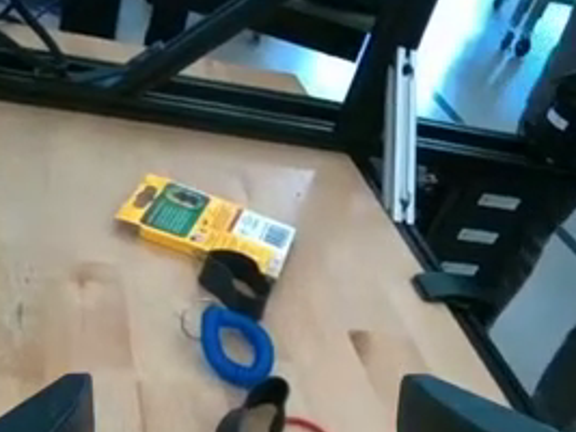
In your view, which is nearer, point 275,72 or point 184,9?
point 275,72

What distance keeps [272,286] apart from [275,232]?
0.060 m

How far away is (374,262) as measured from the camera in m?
0.531

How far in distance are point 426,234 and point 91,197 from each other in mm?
384

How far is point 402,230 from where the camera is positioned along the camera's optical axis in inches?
23.18

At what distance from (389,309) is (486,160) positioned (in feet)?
0.955

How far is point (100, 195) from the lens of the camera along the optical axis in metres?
0.486

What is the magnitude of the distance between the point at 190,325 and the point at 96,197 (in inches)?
5.30

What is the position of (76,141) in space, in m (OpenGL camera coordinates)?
(-0.167, 0.059, -0.540)

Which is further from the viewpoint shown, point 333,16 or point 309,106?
point 333,16

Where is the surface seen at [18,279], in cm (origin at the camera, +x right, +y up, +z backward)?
(-15.6, -3.6, -38.5)

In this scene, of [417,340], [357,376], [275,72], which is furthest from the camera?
[275,72]

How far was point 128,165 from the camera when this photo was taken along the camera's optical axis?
0.533 m

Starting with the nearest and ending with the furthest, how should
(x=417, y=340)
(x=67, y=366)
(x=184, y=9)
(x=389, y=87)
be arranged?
(x=67, y=366) < (x=417, y=340) < (x=389, y=87) < (x=184, y=9)

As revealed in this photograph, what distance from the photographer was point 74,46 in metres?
0.698

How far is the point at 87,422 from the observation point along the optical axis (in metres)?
0.097

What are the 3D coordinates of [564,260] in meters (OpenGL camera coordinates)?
(0.939, -0.160, -2.562)

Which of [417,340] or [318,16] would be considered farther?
[318,16]

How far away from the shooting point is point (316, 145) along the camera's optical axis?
669 mm

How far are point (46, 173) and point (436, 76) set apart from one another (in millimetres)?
3448

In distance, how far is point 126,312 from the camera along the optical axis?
15.49 inches

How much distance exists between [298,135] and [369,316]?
0.241 m

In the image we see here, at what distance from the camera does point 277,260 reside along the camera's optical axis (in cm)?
46.6
